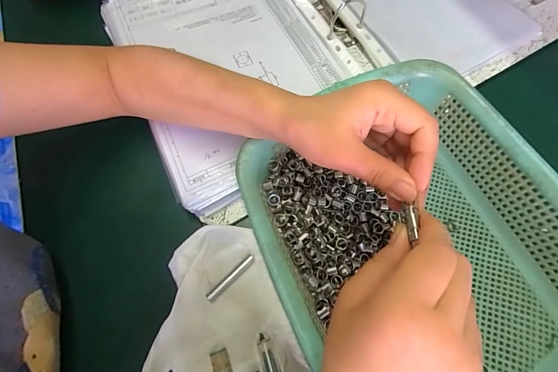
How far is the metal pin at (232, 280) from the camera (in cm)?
29.0
